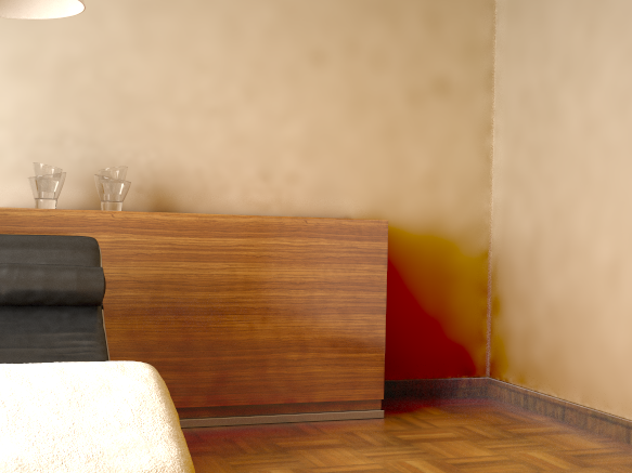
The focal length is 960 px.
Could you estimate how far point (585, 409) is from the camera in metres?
4.23

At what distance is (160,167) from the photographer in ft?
14.6

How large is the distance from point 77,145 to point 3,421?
2.49m

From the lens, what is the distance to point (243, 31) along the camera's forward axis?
15.0 feet

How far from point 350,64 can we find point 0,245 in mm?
2127

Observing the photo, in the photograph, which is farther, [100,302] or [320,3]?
[320,3]

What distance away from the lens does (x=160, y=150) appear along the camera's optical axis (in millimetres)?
4445

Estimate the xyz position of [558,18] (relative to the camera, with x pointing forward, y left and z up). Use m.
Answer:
(4.47, -1.15, 1.04)

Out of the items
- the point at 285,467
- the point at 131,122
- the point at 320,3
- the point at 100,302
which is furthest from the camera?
the point at 320,3

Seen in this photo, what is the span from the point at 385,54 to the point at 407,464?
85.8 inches

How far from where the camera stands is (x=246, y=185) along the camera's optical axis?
180 inches

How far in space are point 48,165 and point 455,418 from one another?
2.16m

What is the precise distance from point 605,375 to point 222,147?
2.01 metres

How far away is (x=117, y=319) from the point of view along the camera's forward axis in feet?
13.0

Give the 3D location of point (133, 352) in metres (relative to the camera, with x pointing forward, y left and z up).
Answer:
(3.98, 0.74, -0.47)

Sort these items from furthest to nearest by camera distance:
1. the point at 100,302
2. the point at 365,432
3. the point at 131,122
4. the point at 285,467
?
the point at 131,122 > the point at 365,432 > the point at 285,467 > the point at 100,302

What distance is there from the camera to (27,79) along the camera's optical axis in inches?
167

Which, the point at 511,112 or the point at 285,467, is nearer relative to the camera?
the point at 285,467

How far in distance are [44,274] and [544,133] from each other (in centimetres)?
252

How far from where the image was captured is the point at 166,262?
4017mm

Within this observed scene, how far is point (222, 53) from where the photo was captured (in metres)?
4.53

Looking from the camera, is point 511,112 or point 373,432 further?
point 511,112

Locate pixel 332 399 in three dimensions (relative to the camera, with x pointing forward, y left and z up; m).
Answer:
(4.28, -0.07, -0.72)
